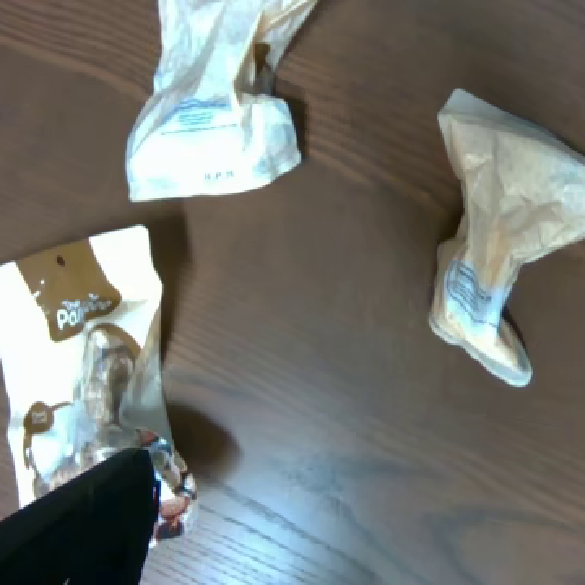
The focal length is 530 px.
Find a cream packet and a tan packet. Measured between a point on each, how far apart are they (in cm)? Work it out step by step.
Cream packet: pixel (213, 140), depth ~ 36.3 cm
Tan packet: pixel (69, 301), depth ~ 38.0 cm
Gap across the image ~ 15.6 cm
Depth gap = 38.0 - 36.3 = 1.7 cm
Total distance = sqrt(gap across the image**2 + depth gap**2) = sqrt(15.6**2 + 1.7**2) = 15.7 cm
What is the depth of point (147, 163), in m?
0.389
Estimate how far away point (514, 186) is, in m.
0.368
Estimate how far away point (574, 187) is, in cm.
37.1
